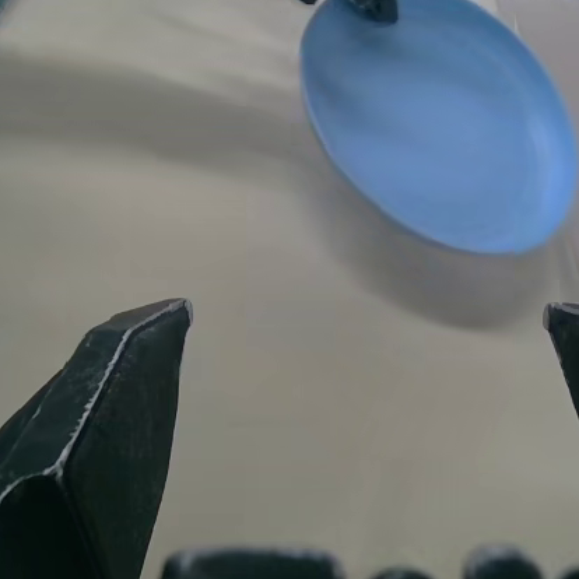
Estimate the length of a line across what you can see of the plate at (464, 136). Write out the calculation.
Physical size ≈ 20.3 cm
Edges: (323, 4), (559, 226)
Size in pixels = √((559 - 323)² + (226 - 4)²) = 324 px
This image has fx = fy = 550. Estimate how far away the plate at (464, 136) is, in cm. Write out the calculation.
Distance from the camera = focal length · physical size / size in pixels = 550 · 20.3 / 324 = 34.5 cm
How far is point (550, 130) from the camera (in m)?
0.39
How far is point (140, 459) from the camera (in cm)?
7.4
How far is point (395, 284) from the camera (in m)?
0.32
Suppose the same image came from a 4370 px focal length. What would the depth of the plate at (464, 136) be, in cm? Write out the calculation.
Distance from the camera = focal length · physical size / size in pixels = 4370 · 20.3 / 324 = 273.8 cm
